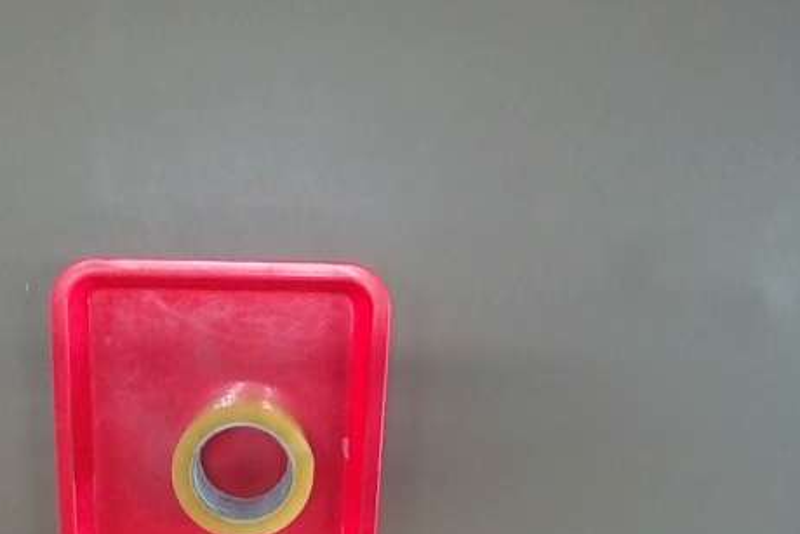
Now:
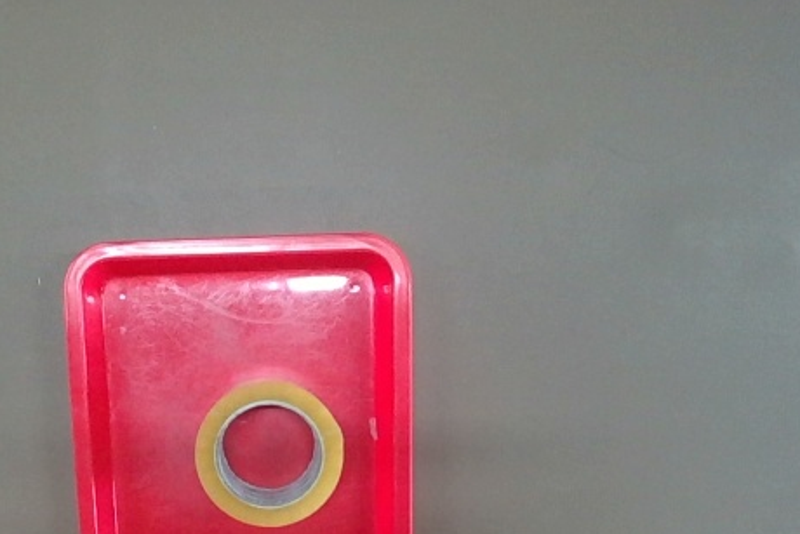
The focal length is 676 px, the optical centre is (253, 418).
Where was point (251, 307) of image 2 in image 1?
[234, 325]
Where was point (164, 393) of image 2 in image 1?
[146, 404]
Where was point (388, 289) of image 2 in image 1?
[368, 319]
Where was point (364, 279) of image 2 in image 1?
[346, 304]
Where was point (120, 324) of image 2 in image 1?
[105, 334]
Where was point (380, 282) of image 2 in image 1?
[360, 310]
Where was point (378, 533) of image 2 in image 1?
out of view
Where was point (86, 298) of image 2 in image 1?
[72, 310]
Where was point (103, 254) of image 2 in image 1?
[91, 268]
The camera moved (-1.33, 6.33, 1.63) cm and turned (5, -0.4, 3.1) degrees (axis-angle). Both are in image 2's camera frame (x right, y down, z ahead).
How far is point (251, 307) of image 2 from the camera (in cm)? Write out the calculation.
Match in image 1: (234, 325)
Lens distortion: small
Corrected for the turn = (234, 325) rotated by (-5, 0.4, -3.1) degrees = (235, 386)
Shift in y = 386 - 307 = 79 px
Pixels from centre = 386 - 418 = -32 px
Depth = (focal length * move down - pixels from centre * move ahead) / shift = (676 * 6.33 - (-32) * 1.63) / 79 = (4279.08 - (-52.16)) / 79 = 4331.24 / 79 = 54.8 cm
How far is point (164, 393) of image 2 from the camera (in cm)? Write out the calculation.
Match in image 1: (146, 404)
Lens distortion: small
Corrected for the turn = (146, 404) rotated by (-5, 0.4, -3.1) degrees = (152, 469)
Shift in y = 469 - 393 = 76 px
Pixels from centre = 469 - 418 = 51 px
Depth = (focal length * move down - pixels from centre * move ahead) / shift = (676 * 6.33 - 51 * 1.63) / 76 = (4279.08 - 83.13) / 76 = 4195.95 / 76 = 55.2 cm
